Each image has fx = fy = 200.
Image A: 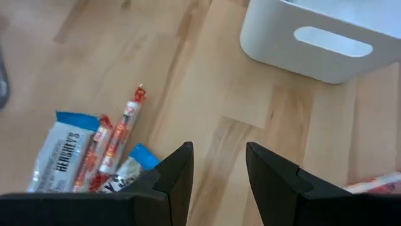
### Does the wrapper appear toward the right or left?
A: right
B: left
B: left

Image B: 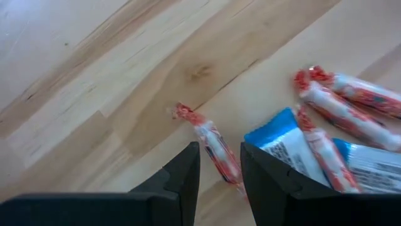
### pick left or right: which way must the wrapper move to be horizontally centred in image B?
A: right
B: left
B: left

